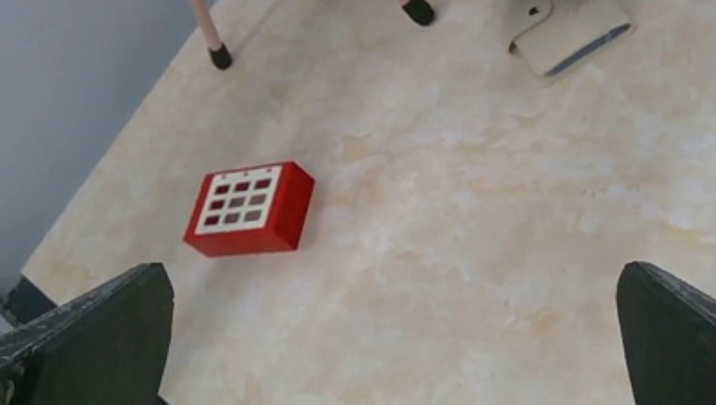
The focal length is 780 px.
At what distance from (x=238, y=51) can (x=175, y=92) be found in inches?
3.26

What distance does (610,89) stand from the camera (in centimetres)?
52.1

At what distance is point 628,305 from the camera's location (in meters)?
0.14

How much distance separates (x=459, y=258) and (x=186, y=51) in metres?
0.46

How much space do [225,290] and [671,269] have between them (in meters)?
0.35

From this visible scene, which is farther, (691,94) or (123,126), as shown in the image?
(123,126)

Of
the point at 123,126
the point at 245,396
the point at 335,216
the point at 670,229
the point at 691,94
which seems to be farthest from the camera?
the point at 123,126

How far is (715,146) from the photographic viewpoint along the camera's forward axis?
45.7cm

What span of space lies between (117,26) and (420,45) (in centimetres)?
38.3

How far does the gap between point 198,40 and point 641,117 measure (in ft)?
1.70

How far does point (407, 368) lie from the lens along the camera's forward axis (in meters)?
0.50

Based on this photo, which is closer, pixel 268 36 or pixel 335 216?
pixel 335 216

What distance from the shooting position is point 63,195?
88.6cm

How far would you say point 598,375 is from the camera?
431 mm

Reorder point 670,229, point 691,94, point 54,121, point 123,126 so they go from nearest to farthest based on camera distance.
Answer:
point 670,229 < point 691,94 < point 54,121 < point 123,126

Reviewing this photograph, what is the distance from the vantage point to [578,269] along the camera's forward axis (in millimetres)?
469

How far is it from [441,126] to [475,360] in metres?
0.19

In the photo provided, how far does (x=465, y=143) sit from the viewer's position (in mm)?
569

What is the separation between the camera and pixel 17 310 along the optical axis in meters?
0.79

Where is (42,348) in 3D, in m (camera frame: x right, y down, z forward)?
(-0.039, 0.018, 0.100)

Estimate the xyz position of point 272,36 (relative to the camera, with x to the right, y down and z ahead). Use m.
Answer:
(-0.084, -0.165, 0.779)

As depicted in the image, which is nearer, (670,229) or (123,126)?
(670,229)

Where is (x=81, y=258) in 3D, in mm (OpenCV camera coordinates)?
(-262, 53, 766)
